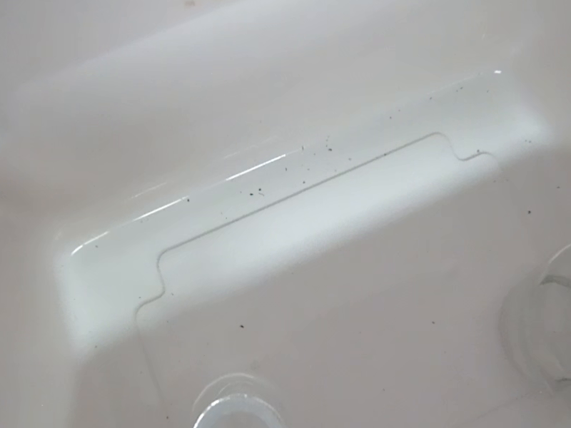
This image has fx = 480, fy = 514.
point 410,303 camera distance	25 centimeters
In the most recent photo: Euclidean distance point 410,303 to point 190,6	18 centimeters
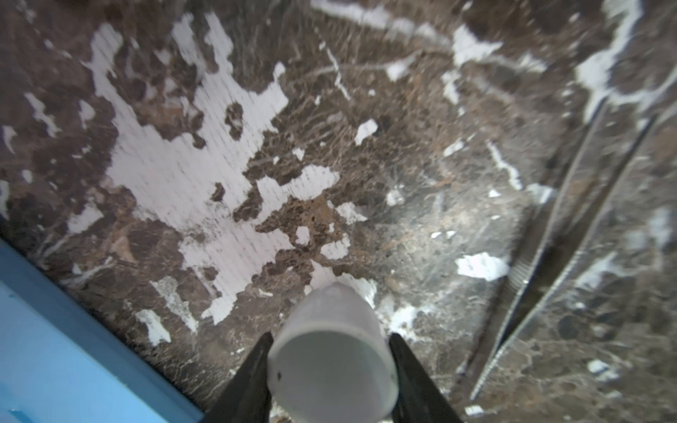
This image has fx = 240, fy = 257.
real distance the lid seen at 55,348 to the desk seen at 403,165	22 centimeters
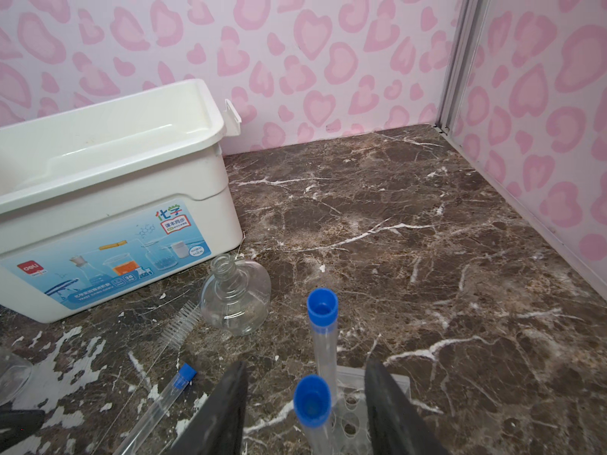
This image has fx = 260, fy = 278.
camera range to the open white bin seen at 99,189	25 centimeters
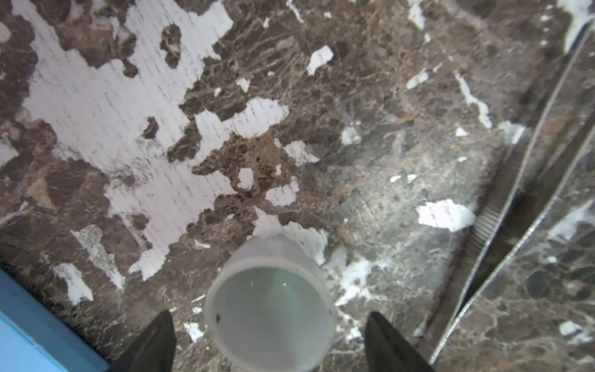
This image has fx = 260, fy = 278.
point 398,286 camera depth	13 centimeters
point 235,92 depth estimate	10 centimeters
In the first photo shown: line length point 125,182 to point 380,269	14 centimeters
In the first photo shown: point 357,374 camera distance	24 centimeters
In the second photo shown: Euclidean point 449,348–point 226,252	13 centimeters
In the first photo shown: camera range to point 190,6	13 centimeters
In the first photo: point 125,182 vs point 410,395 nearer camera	point 125,182
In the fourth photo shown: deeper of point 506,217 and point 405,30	point 506,217
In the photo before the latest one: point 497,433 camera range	21 centimeters
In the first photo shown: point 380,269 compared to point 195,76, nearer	point 195,76
